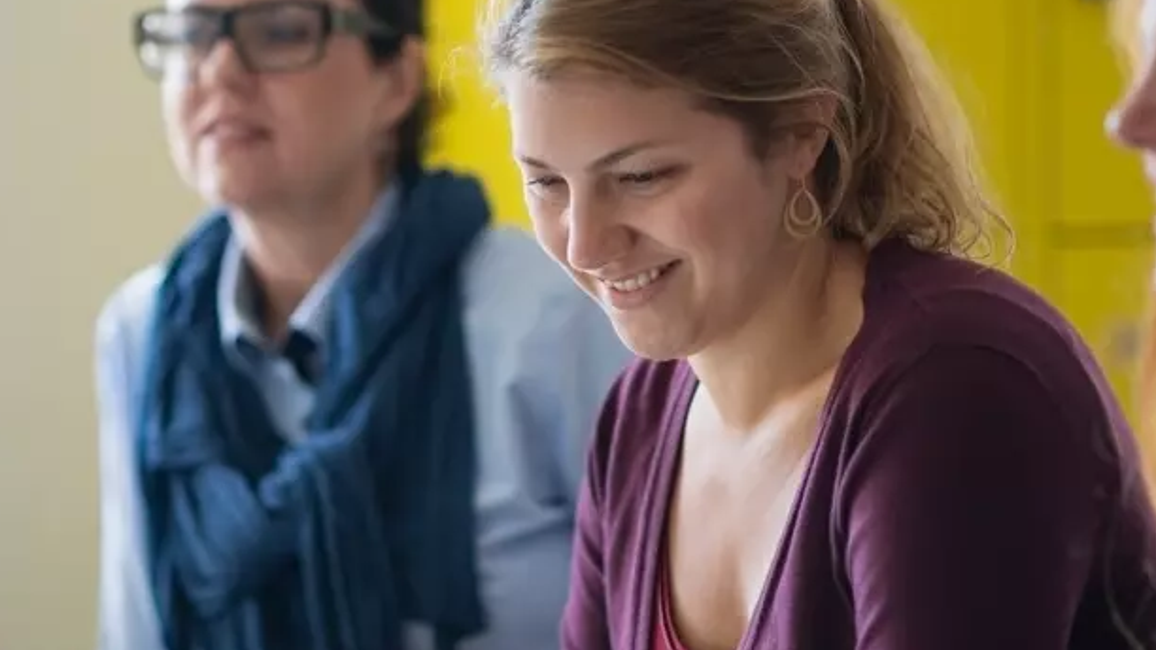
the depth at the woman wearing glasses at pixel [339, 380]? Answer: About 248.1 centimetres
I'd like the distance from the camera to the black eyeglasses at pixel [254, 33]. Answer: About 249.3 centimetres
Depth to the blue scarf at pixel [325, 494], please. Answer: About 243.6 centimetres
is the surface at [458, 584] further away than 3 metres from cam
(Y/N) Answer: N
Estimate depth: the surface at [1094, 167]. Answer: About 291.6 centimetres
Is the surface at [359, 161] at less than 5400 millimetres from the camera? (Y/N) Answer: Y
